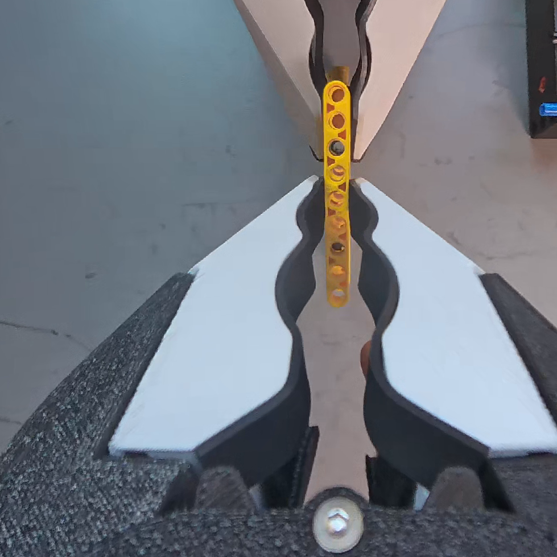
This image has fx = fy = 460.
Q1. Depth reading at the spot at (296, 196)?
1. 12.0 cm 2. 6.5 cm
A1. 1. 12.0 cm

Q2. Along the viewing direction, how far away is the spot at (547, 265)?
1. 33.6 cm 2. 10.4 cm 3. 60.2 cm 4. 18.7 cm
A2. 4. 18.7 cm

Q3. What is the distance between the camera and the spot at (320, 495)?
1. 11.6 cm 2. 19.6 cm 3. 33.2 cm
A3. 2. 19.6 cm

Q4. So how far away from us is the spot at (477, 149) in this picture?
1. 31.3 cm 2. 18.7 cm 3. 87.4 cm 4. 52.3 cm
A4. 2. 18.7 cm

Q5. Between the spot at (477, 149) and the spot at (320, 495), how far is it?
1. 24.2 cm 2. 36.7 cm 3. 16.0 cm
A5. 3. 16.0 cm

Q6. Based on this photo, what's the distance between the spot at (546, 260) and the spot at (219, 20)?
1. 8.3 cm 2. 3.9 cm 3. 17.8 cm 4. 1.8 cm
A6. 3. 17.8 cm

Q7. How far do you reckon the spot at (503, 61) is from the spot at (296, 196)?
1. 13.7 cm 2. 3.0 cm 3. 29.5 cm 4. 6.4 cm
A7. 1. 13.7 cm

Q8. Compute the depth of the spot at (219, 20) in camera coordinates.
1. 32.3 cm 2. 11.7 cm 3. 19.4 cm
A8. 3. 19.4 cm

